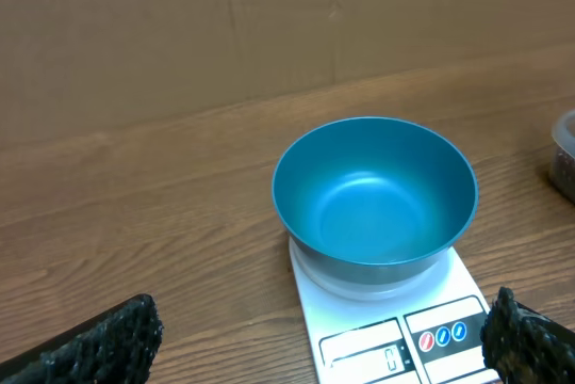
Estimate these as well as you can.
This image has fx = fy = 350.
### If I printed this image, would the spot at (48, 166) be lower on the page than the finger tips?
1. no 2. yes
1

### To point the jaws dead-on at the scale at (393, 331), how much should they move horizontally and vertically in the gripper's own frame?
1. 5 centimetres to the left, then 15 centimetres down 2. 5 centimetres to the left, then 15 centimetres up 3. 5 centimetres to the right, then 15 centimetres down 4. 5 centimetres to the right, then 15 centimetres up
3

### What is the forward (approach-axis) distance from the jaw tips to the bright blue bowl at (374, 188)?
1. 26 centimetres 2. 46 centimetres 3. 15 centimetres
1

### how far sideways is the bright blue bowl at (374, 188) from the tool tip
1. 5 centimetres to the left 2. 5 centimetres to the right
2

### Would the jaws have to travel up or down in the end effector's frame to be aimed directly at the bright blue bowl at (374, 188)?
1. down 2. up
1

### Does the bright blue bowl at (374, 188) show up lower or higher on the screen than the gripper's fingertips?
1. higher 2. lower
1

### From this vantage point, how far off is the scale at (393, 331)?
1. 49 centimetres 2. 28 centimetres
2

